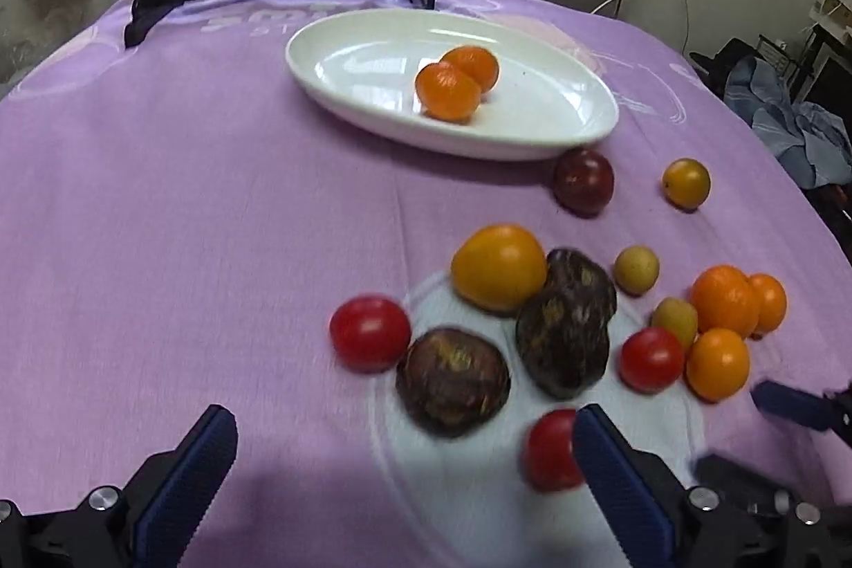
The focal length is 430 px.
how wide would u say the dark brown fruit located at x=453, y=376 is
About 4.0 centimeters

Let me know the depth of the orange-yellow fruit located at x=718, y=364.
About 15.6 centimeters

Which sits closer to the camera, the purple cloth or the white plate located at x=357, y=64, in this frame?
The purple cloth

